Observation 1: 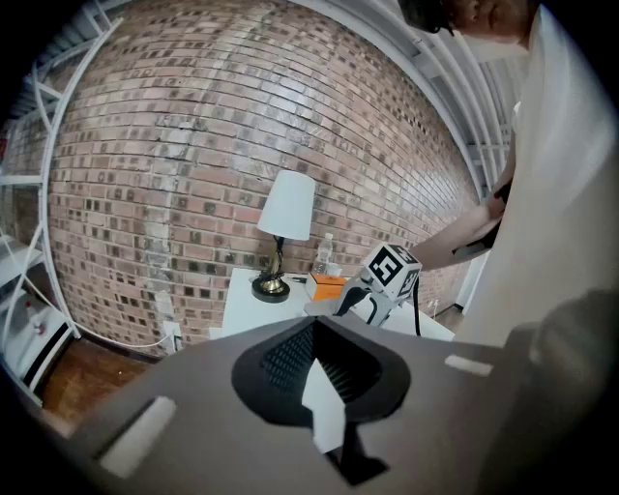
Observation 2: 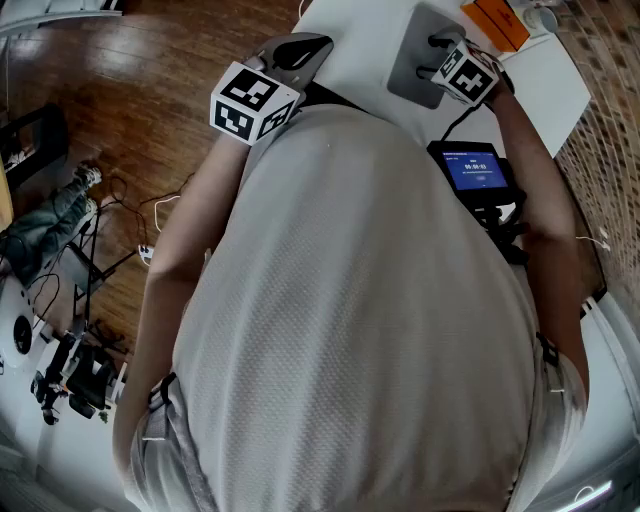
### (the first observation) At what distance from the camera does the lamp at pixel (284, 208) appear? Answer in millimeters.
475mm, roughly.

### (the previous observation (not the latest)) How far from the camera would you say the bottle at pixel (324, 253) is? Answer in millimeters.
The camera is 651mm from the bottle at pixel (324, 253).

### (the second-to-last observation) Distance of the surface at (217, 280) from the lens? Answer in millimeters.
613mm.

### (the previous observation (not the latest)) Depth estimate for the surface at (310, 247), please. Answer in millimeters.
About 753mm.

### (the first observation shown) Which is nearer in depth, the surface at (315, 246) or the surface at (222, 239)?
Going with the surface at (222, 239).

